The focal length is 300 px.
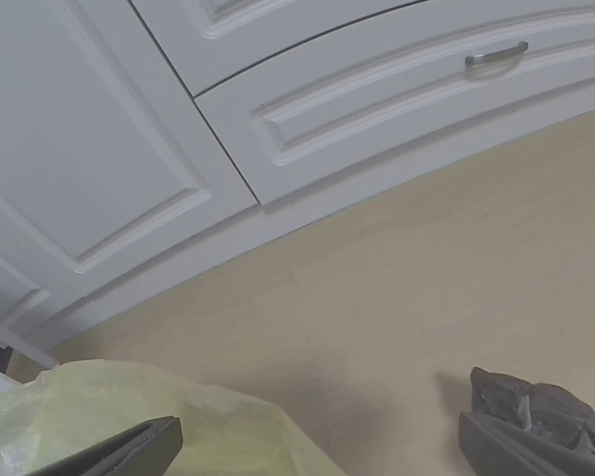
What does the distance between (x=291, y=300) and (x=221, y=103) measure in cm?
27.4

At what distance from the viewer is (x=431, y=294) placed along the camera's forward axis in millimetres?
337

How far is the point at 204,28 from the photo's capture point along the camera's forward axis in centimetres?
29.4

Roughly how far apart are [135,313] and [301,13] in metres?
0.576

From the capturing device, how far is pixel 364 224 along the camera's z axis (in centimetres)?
46.2

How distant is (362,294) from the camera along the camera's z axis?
0.379m

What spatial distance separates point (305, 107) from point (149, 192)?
246 millimetres

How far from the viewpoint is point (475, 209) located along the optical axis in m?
0.394

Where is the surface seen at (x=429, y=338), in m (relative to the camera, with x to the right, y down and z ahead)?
(0.145, 0.108, 0.302)

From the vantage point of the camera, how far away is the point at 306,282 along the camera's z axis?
17.01 inches

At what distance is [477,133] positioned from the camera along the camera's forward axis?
17.19 inches

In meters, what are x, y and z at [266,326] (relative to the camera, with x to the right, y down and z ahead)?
(-0.043, 0.121, 0.406)

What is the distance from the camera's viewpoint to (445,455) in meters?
0.215

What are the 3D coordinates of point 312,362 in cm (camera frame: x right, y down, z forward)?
(1.7, 14.8, 34.1)

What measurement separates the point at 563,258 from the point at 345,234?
0.302 meters

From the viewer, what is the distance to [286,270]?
0.464 meters

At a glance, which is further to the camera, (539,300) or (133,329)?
(133,329)

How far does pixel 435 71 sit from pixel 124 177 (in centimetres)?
44.4

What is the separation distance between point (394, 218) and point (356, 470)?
0.341 m

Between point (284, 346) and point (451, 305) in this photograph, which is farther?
point (284, 346)

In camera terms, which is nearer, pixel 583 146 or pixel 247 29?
pixel 247 29

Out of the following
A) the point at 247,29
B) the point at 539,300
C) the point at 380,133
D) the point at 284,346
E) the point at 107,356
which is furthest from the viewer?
the point at 107,356

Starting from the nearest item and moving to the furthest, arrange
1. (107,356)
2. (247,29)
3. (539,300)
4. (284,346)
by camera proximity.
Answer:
(539,300) < (247,29) < (284,346) < (107,356)
